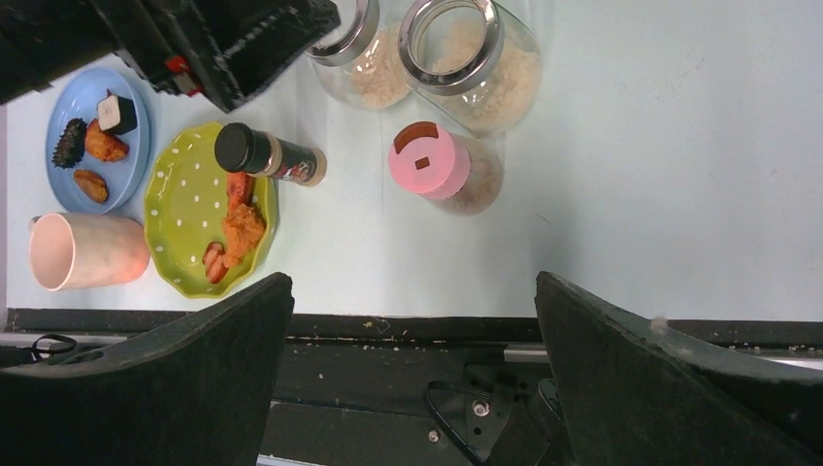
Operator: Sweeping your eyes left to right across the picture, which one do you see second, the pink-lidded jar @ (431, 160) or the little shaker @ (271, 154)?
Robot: The pink-lidded jar
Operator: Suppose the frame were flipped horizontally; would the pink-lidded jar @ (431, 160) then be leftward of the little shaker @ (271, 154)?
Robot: Yes
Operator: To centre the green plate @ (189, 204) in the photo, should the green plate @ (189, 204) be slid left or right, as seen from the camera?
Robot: Right
